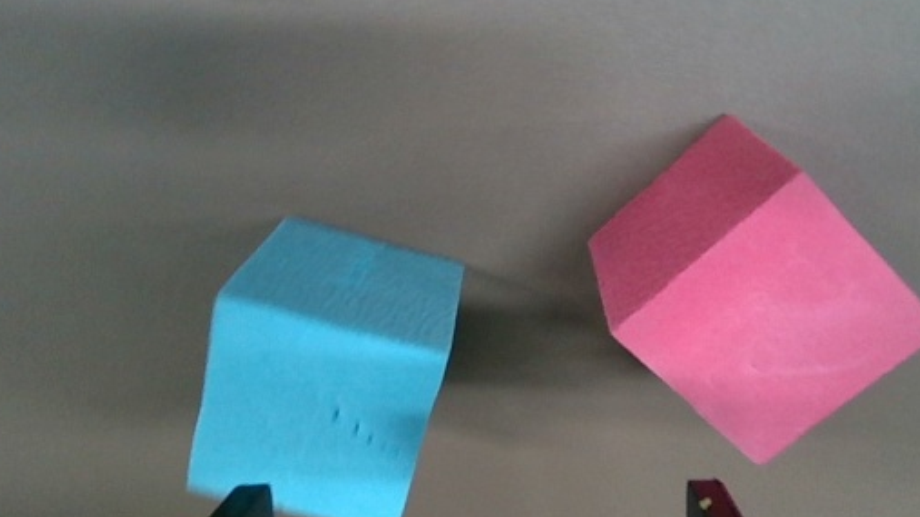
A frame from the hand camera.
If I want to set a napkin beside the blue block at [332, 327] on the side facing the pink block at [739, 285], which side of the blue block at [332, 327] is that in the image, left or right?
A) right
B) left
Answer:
A) right
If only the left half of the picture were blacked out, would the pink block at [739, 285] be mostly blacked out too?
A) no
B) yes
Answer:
A) no
